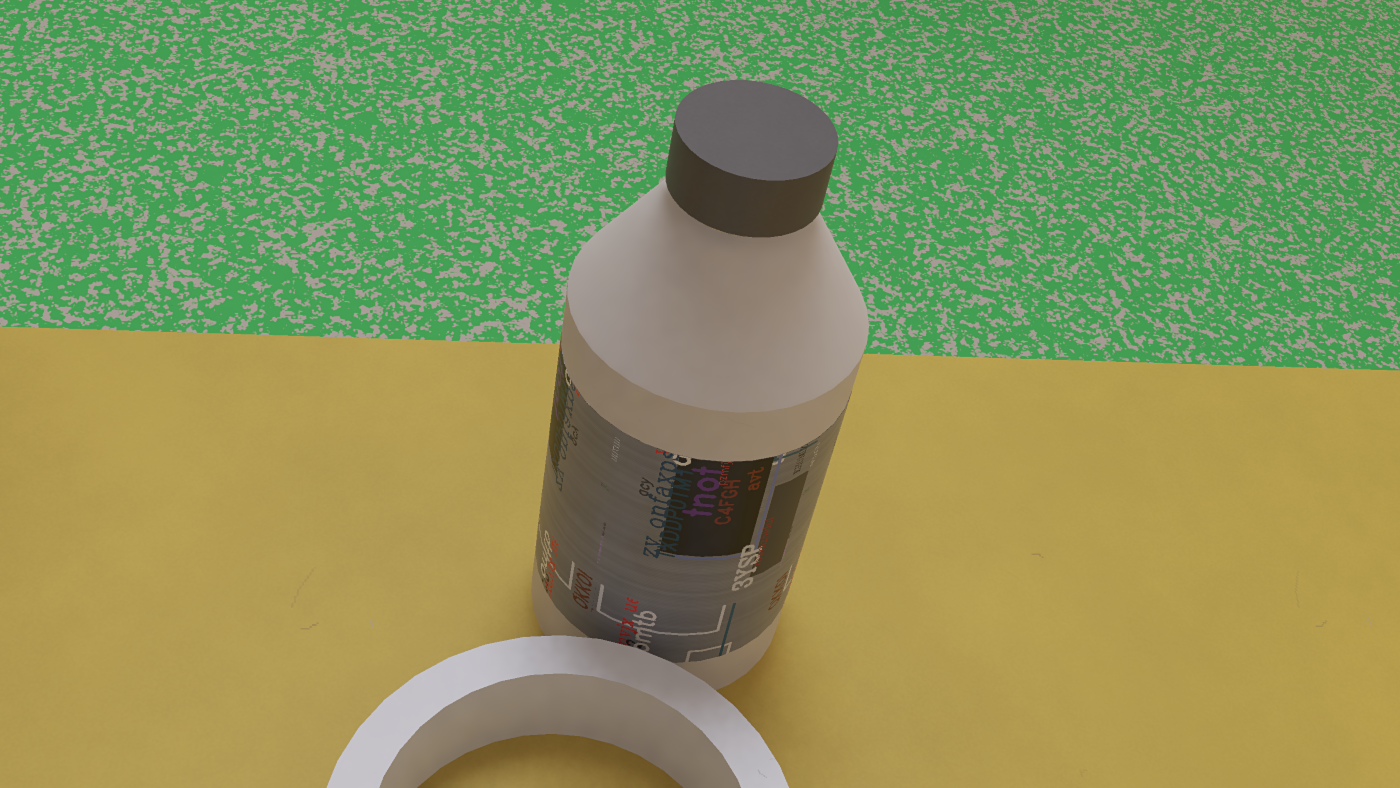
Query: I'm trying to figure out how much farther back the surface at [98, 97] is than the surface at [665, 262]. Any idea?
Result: 1.502 meters
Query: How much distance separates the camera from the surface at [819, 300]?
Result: 0.291 meters
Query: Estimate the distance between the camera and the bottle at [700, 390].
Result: 0.287 meters
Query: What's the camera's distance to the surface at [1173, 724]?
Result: 0.373 meters
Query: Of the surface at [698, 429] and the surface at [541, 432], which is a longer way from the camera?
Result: The surface at [541, 432]
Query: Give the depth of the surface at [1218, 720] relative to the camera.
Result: 0.376 meters
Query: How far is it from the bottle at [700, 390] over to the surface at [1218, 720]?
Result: 0.174 meters
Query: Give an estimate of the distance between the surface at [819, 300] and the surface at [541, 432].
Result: 0.136 meters
